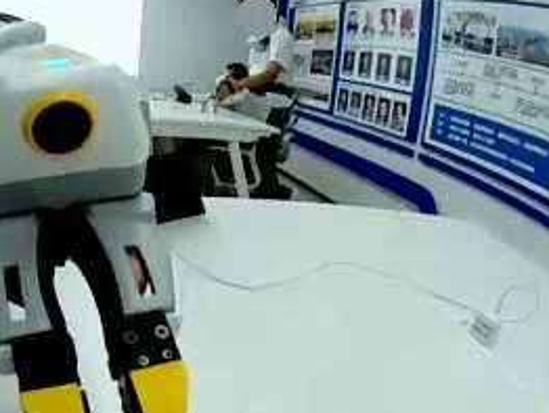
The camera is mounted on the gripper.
Tell me how far into the scene the surface at x=15, y=395 sits, measured from the camera.
Options: 0.28 m | 0.19 m | 0.12 m | 0.42 m
=> 0.28 m
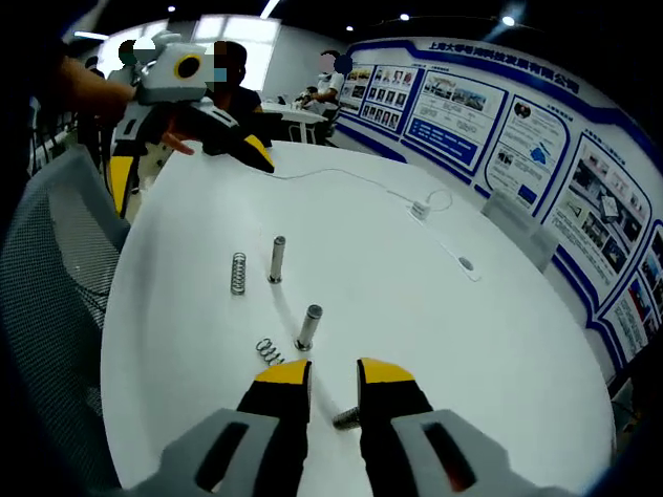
Tell me how far into the scene the surface at x=311, y=197 sits, measured from the camera.
Options: 0.94 m | 1.39 m | 0.64 m | 0.43 m
=> 0.43 m
